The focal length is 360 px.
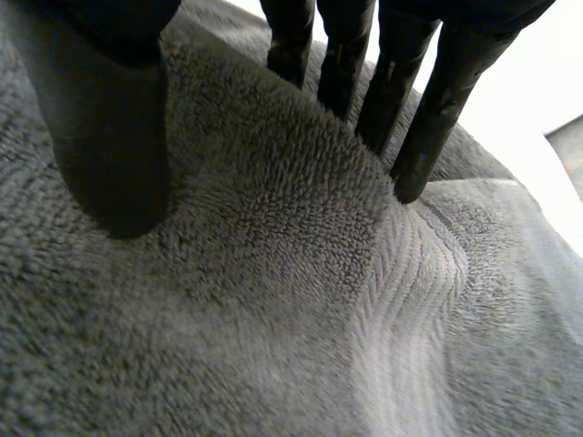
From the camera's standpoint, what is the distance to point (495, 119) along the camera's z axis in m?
0.529

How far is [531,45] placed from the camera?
57.1cm

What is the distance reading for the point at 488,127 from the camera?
0.490 meters

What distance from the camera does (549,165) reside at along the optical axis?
1.948 ft

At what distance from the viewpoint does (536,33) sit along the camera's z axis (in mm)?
558

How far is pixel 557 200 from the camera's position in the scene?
1.700ft

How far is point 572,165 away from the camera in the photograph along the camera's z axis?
2.082 ft

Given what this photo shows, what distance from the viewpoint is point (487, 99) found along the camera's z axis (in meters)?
0.562

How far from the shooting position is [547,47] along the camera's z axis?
0.571m
